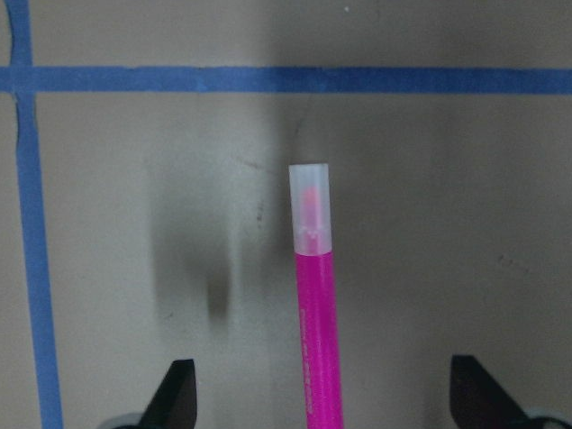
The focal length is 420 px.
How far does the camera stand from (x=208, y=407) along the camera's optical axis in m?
0.19

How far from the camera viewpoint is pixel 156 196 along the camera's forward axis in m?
0.17

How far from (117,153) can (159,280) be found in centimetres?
5.6

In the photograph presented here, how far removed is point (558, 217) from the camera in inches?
6.88

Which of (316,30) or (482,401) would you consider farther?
(316,30)

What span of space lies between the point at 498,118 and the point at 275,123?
0.09 meters

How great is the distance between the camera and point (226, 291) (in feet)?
0.59

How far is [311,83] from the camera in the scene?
0.548 ft

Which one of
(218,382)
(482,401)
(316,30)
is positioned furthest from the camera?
(218,382)

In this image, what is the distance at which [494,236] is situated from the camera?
0.18 metres

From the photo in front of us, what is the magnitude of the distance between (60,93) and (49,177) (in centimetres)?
3.4

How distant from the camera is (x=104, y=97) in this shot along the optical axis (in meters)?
0.17

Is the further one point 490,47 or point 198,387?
point 198,387

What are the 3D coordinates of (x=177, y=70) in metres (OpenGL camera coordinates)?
(-0.043, 0.057, -0.167)

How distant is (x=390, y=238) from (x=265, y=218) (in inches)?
2.11

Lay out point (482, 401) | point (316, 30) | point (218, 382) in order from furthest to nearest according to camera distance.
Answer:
point (218, 382), point (316, 30), point (482, 401)

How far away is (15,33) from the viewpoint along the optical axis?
0.16 m

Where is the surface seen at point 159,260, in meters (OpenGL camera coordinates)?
(-0.054, -0.020, -0.179)

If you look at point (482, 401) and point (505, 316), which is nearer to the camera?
point (482, 401)

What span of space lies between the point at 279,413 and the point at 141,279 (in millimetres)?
86

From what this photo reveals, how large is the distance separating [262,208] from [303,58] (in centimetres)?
6.2

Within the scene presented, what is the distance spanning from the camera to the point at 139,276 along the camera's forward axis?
180 millimetres

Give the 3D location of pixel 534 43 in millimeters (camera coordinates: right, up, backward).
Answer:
(98, 67, -164)
